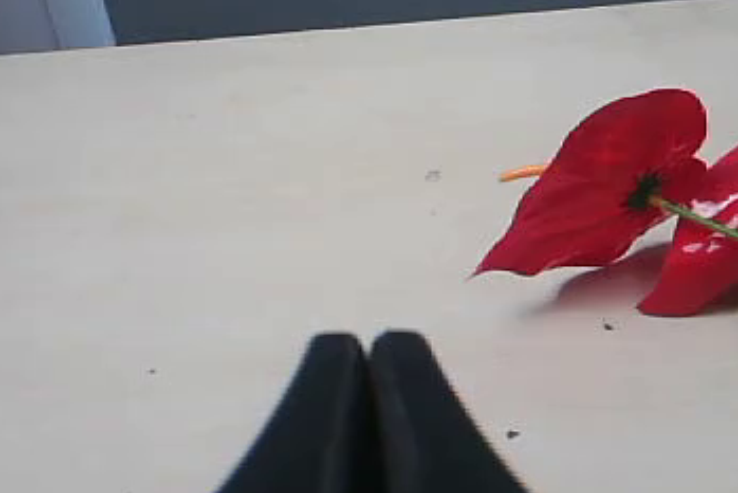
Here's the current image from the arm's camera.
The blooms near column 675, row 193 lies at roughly 42.4 centimeters from the camera.
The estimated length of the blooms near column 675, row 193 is 10.4 centimeters.
